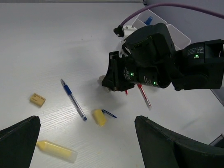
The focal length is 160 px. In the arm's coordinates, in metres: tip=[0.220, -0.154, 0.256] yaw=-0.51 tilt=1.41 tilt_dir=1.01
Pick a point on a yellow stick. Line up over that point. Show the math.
Yellow stick: at (57, 149)
Spot straight below the gripper: (56, 161)
Error right in the picture ≈ -0.002 m
Error up in the picture ≈ 0.023 m
Picture right, in the arm's axes = (cos(yaw), sin(yaw)) = (cos(-0.51), sin(-0.51)) = (0.873, -0.488)
Picture up, in the arm's axes = (-sin(yaw), cos(yaw)) = (0.488, 0.873)
Move = error right · picture right + error up · picture up = -0.002 · (0.873, -0.488) + 0.023 · (0.488, 0.873) = (0.009, 0.021) m
Goal = tip + move = (0.220, -0.154) + (0.009, 0.021) = (0.229, -0.133) m
Length of the move = √(0.009² + 0.021²) = 0.023 m
Lined up already (within 0.02 m)? 0.023 ≥ 0.02, so no
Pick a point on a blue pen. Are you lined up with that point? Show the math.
Blue pen: at (73, 99)
Spot straight below the gripper: (56, 161)
Error right in the picture ≈ 0.028 m
Error up in the picture ≈ 0.159 m
Picture right, in the arm's axes = (cos(yaw), sin(yaw)) = (cos(-0.51), sin(-0.51)) = (0.873, -0.488)
Picture up, in the arm's axes = (-sin(yaw), cos(yaw)) = (0.488, 0.873)
Move = error right · picture right + error up · picture up = 0.028 · (0.873, -0.488) + 0.159 · (0.488, 0.873) = (0.102, 0.125) m
Goal = tip + move = (0.220, -0.154) + (0.102, 0.125) = (0.322, -0.029) m
Length of the move = √(0.102² + 0.125²) = 0.161 m
Lined up (within 0.02 m)? 0.161 ≥ 0.02, so no
